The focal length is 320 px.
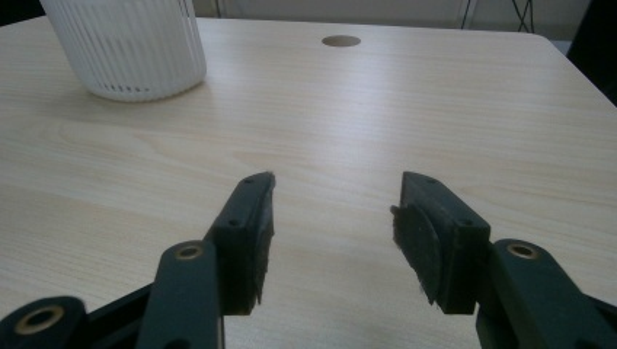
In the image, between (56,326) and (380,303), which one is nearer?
(56,326)

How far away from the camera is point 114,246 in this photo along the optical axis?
0.526 ft

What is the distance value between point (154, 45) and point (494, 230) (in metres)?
0.269

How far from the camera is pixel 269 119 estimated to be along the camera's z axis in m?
0.250

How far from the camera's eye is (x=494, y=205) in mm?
171

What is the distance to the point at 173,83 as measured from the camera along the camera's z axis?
0.274 meters

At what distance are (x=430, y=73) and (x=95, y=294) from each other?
0.310 m

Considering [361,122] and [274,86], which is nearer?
[361,122]

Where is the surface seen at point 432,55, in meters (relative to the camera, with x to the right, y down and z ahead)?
(0.135, -0.128, 0.340)

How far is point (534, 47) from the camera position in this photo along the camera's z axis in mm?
346

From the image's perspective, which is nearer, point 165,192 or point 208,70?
point 165,192

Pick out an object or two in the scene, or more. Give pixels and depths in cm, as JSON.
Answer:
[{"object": "basket", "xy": [127, 47], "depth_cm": 24.3}]

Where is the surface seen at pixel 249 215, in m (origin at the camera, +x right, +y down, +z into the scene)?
(-0.013, 0.010, 0.073)

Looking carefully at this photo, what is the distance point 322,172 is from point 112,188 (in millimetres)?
131

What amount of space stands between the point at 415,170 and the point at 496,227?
55 mm

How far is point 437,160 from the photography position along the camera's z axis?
20.3 centimetres

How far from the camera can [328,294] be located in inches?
5.36

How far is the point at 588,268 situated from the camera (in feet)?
0.461
